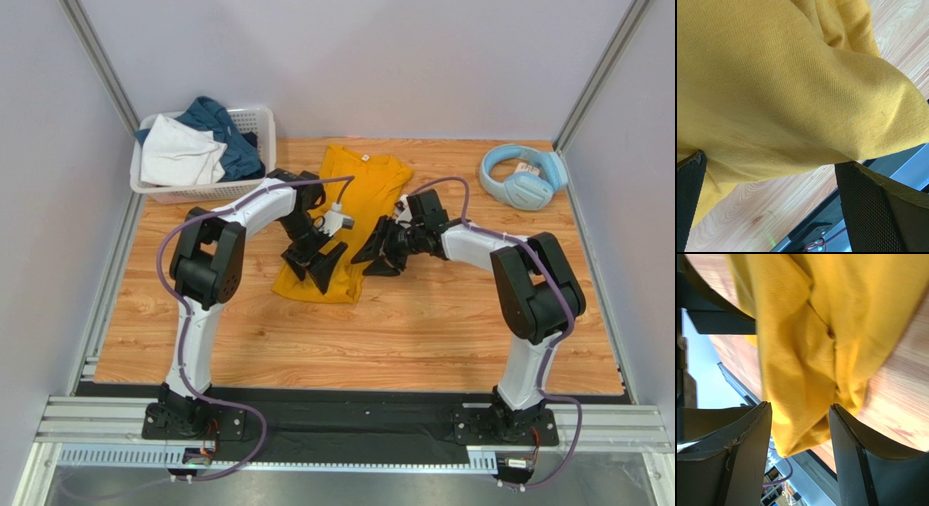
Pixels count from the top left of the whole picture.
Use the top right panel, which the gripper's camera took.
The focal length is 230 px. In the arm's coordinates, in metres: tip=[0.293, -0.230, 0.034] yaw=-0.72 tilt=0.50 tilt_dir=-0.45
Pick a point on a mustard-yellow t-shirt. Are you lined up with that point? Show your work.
Mustard-yellow t-shirt: at (727, 79)
Going straight down, the gripper lands at: (769, 157)
Error right in the image ≈ -0.023 m
Error up in the image ≈ 0.067 m
Image right, in the arm's axes = (cos(yaw), sin(yaw)) = (cos(-0.72), sin(-0.72)) = (0.752, -0.659)
Image up, in the arm's axes = (-sin(yaw), cos(yaw)) = (0.659, 0.752)
Move = error right * image right + error up * image up = -0.023 * (0.752, -0.659) + 0.067 * (0.659, 0.752) = (0.027, 0.066) m
Goal = tip + move = (0.293, -0.230) + (0.027, 0.066) = (0.320, -0.164) m
Length of the move = sqrt(0.027^2 + 0.066^2) = 0.071 m
Lined up (within 0.02 m)? 0.071 >= 0.02, so no
